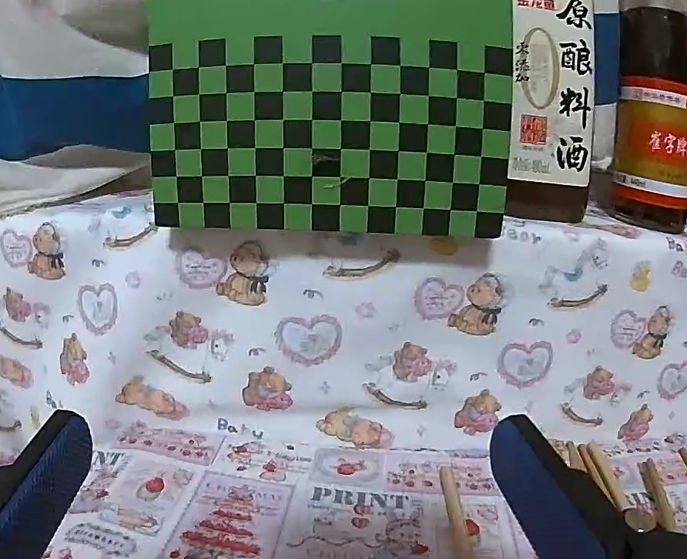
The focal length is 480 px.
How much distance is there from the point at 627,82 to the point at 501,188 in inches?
6.32

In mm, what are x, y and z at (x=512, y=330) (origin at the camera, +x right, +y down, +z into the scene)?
(100, 29, 265)

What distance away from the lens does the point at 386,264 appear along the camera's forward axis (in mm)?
251

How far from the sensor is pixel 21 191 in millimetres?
260

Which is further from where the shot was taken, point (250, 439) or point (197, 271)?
point (250, 439)

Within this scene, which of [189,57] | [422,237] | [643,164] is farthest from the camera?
[643,164]

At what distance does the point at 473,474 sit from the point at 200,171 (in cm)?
23.2

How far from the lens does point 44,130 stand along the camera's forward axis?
259mm

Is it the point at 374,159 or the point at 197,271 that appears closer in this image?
the point at 374,159

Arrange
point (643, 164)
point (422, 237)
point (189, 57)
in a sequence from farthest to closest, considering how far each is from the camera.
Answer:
point (643, 164) → point (422, 237) → point (189, 57)

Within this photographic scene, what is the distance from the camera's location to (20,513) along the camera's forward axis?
6.2cm

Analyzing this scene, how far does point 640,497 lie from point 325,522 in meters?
0.20

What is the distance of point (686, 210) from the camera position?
269 mm

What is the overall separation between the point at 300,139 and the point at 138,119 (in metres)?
0.15

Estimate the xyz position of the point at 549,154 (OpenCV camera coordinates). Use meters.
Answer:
(0.126, -0.074, 0.261)

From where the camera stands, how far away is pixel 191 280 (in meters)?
0.26

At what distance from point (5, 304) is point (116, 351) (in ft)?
0.31

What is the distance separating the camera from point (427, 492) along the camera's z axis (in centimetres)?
25.1

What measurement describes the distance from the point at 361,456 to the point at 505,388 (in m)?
0.10

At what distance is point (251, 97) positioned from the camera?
0.665ft

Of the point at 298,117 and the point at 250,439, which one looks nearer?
the point at 298,117

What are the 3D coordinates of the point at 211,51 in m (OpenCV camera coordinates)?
(-0.059, -0.106, 0.195)

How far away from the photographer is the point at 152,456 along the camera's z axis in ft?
0.86
